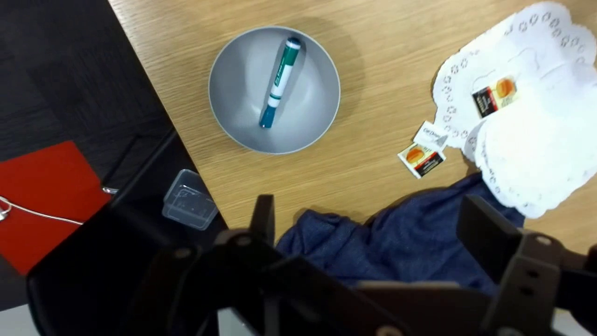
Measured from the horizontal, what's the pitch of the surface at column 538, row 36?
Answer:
2°.
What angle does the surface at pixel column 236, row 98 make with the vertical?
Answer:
36°.
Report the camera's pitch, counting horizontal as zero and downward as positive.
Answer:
61°.
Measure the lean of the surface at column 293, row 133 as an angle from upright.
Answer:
23°.
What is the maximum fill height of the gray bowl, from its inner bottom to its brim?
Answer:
6cm.
